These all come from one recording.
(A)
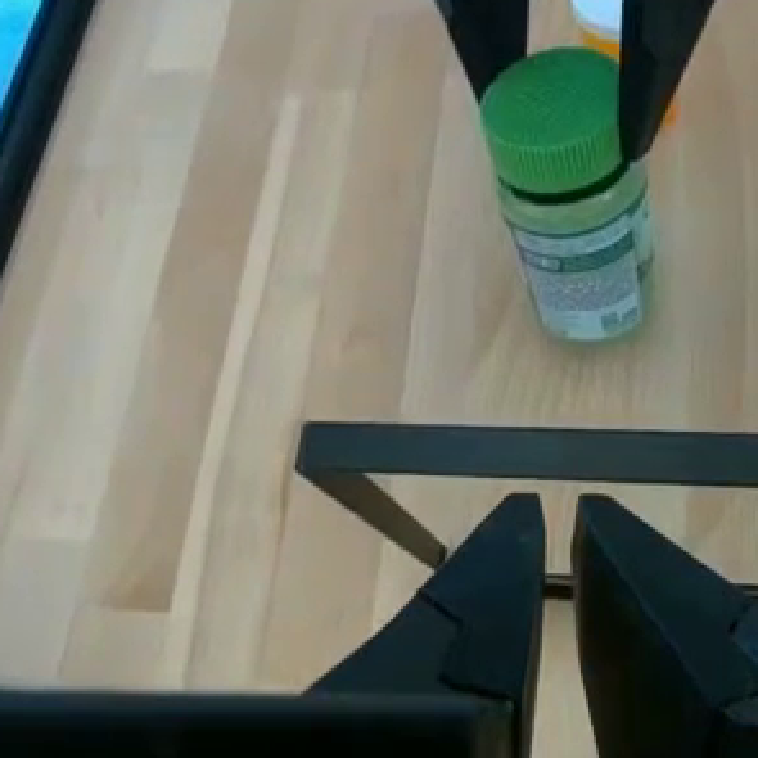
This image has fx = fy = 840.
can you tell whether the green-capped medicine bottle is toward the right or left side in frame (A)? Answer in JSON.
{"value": "right"}

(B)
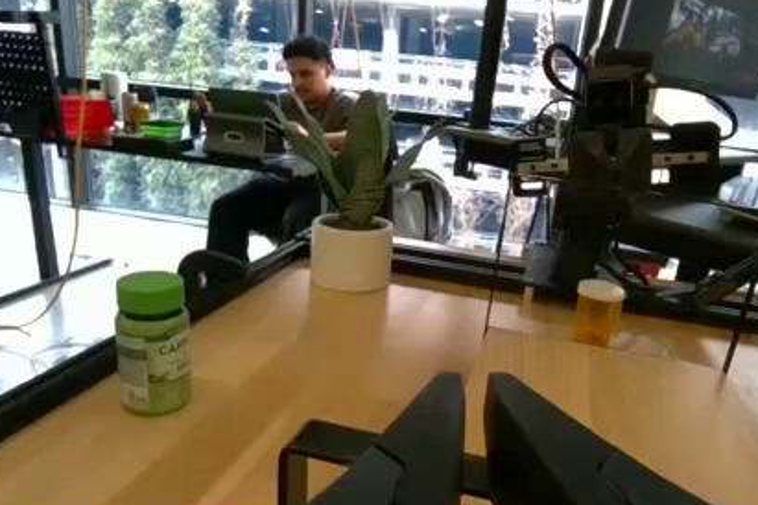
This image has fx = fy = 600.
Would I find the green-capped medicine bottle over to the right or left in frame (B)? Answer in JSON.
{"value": "left"}

